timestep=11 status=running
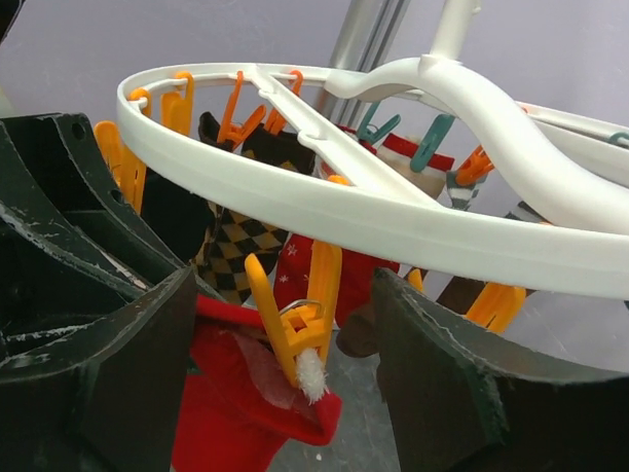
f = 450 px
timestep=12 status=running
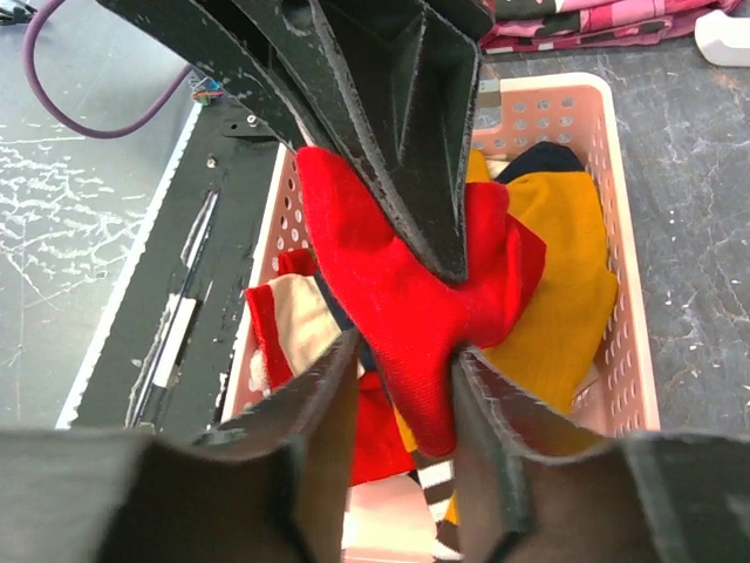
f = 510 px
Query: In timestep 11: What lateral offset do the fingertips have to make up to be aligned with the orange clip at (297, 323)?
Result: right 5 millimetres
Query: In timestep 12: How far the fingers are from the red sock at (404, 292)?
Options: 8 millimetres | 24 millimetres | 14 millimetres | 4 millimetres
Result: 24 millimetres
